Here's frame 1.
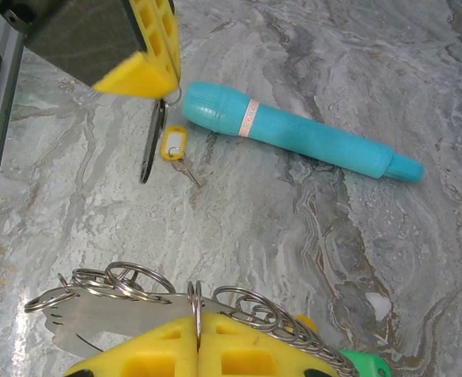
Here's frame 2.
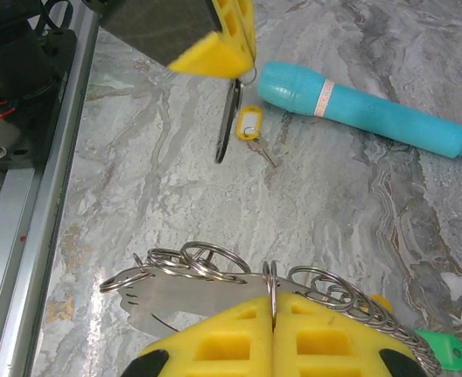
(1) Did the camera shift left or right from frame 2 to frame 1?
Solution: Right.
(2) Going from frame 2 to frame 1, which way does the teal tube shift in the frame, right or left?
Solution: Left.
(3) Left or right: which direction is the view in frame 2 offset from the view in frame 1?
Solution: Left.
